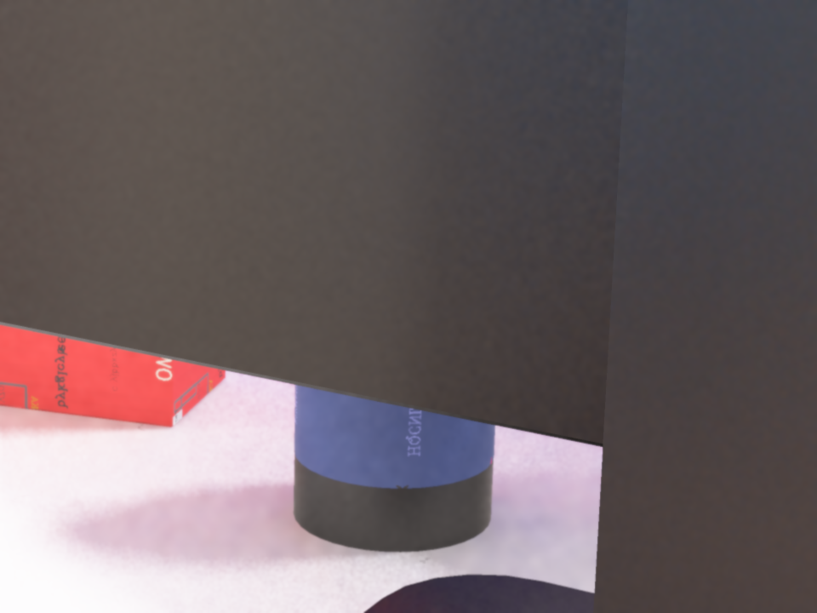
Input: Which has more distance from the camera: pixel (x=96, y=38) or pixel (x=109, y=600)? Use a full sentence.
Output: Given pixel (x=109, y=600) and pixel (x=96, y=38), the farther one from the lens is pixel (x=109, y=600).
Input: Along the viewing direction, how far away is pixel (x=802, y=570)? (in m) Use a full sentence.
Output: Pixel (x=802, y=570) appears at a camera distance of 0.339 m.
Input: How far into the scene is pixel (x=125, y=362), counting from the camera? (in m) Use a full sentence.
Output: Measured from the camera, pixel (x=125, y=362) is 0.601 m away.
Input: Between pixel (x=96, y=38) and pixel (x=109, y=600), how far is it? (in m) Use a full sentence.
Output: The vector from pixel (x=109, y=600) to pixel (x=96, y=38) has a length of 0.147 m.
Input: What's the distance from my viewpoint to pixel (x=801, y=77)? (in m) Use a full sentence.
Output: Pixel (x=801, y=77) lies at roughly 0.321 m from the camera.
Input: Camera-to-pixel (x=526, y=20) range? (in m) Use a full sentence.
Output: Looking through the camera, pixel (x=526, y=20) is about 0.366 m away.
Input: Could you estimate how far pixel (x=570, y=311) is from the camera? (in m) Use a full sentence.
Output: In this image, the depth of pixel (x=570, y=311) is roughly 0.375 m.
